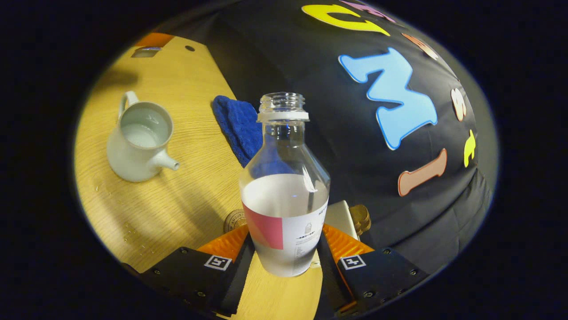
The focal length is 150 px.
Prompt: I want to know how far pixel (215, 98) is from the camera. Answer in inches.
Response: Maybe 9.7 in.

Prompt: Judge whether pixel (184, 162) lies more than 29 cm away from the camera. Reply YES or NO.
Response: NO

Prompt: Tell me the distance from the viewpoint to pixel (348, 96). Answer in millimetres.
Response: It's 315 mm away.

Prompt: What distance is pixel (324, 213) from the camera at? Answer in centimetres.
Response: Its depth is about 8.3 cm.

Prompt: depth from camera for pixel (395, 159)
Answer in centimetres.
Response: It's about 37.2 cm away.

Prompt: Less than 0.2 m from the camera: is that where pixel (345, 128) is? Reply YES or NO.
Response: NO

